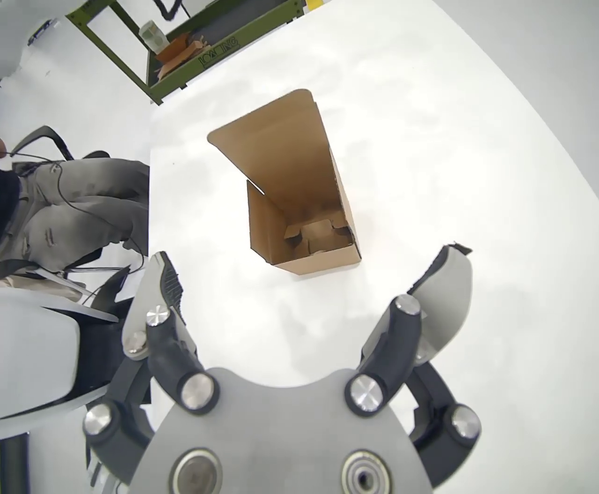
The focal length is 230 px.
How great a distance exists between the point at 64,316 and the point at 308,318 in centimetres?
46.5

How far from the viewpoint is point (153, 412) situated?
1.025 ft

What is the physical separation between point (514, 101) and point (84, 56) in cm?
396.9

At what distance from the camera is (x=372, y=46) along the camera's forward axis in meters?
0.341

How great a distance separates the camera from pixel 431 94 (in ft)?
0.950

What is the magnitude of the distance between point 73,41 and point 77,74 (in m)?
1.009

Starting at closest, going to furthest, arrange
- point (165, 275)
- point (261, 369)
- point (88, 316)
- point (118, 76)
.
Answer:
point (165, 275), point (261, 369), point (88, 316), point (118, 76)

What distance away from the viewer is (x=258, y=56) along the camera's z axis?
16.81 inches

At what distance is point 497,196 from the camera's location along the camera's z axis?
0.764ft

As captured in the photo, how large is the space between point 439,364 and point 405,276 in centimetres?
9.3

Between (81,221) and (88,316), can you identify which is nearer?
(88,316)

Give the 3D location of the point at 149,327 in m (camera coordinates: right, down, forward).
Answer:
(-0.050, 0.033, 0.076)

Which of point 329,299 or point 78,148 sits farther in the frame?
point 78,148

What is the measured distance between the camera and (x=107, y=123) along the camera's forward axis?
1.732 m

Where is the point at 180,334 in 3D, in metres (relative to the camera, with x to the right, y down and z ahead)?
(-0.041, 0.037, 0.079)

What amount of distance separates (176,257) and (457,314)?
392 mm

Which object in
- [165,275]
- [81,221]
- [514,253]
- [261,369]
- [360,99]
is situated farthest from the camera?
[81,221]

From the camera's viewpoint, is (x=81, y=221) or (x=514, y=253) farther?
(x=81, y=221)

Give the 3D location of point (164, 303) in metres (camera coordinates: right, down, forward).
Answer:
(-0.050, 0.028, 0.086)

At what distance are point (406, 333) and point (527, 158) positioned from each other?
0.307m

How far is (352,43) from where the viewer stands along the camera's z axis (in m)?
0.356

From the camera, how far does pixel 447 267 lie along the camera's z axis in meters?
0.079

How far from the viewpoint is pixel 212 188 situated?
0.381 metres
